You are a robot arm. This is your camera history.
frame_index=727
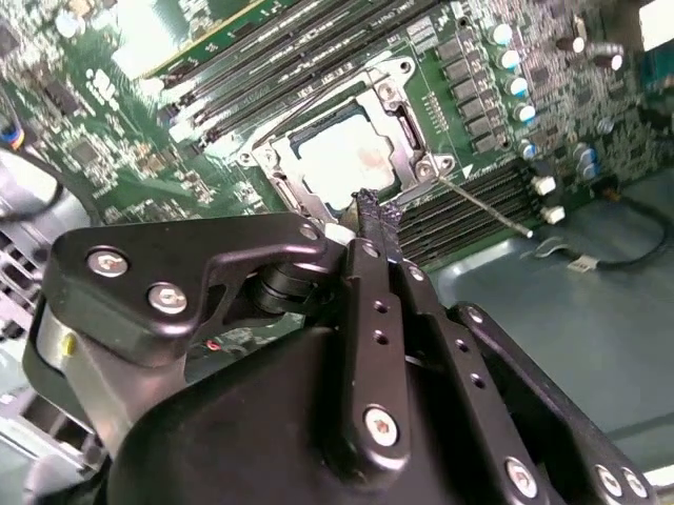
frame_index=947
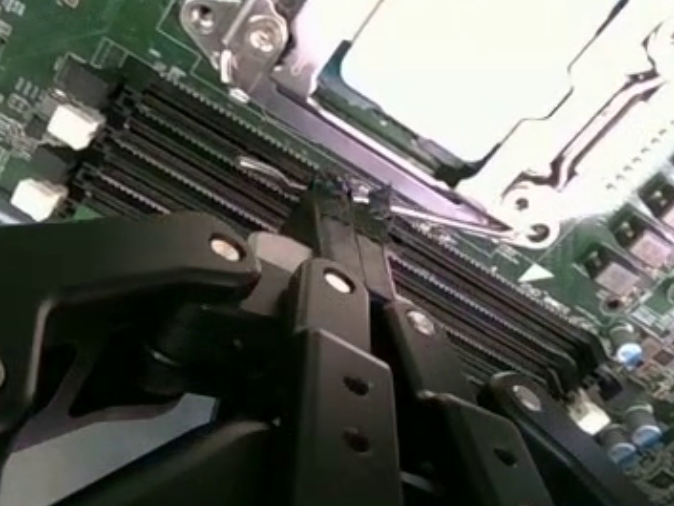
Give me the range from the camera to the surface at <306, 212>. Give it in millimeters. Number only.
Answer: 152
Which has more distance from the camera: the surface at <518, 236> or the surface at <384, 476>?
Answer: surface at <518, 236>
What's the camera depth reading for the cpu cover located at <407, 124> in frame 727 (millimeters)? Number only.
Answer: 213
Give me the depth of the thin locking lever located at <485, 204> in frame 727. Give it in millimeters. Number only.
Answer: 238
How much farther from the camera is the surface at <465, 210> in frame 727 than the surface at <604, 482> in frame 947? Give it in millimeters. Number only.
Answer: 133
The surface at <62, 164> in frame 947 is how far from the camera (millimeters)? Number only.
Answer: 155
